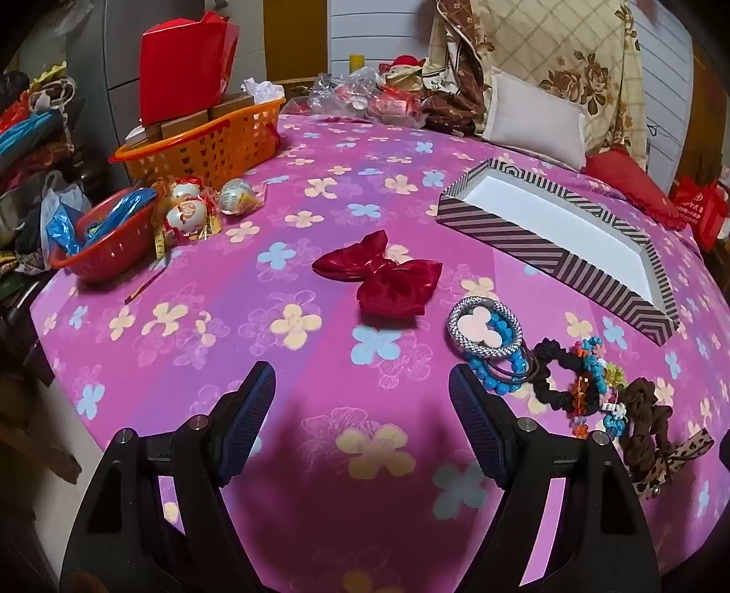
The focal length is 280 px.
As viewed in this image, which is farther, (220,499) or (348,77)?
(348,77)

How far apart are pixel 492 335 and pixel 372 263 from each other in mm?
110

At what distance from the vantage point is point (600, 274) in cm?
20.4

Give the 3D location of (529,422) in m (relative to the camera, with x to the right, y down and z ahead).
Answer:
(0.053, 0.039, 0.071)

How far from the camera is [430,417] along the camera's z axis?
0.158 metres

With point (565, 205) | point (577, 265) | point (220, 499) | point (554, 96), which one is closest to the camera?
point (220, 499)

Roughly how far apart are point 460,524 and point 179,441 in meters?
0.143

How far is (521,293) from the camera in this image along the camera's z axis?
23.2cm

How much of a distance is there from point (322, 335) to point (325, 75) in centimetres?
87.4

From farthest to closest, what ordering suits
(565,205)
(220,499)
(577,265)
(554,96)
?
(554,96)
(565,205)
(577,265)
(220,499)

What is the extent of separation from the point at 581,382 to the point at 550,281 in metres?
0.128

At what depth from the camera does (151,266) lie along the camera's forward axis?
257 mm

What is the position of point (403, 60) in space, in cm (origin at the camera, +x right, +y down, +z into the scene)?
(16.8, -95.1, 81.7)

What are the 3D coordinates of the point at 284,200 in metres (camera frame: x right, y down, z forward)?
(-0.100, -0.129, 0.343)

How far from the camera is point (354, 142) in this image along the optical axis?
0.542 m

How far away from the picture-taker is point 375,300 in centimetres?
18.8

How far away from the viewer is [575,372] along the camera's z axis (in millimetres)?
172

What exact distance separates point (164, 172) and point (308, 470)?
394 mm

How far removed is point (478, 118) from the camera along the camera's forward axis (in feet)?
2.493

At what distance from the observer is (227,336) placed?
7.80 inches

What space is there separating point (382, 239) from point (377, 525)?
0.218 meters

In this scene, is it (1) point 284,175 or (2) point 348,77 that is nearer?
(1) point 284,175
